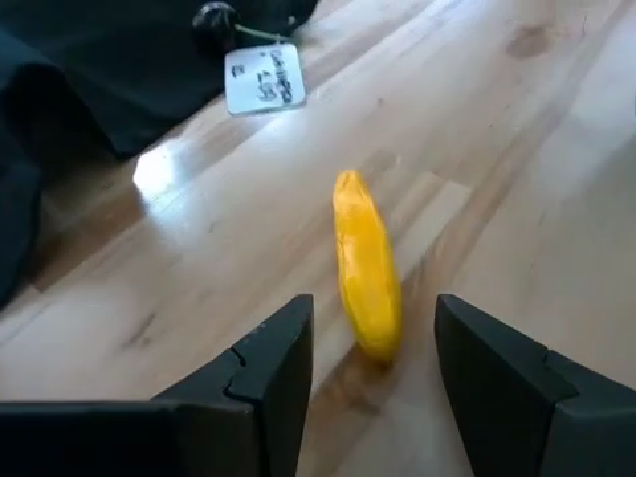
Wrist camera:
Query: If the gripper wants to steer clear of the black cloth at (94, 61), which way should it move laterally?
Result: right
Query: Pretend the robot grabs the yellow banana and brings it to the black cloth at (94, 61). Does the gripper carry it left or right in the frame?
Result: left
Query: Does the black cloth at (94, 61) have to move farther from or closer to the camera to get to the yellow banana?
Result: closer
Query: The black cloth at (94, 61) stays where it is. Does the yellow banana need to move up or down in the image to get there?
Result: up
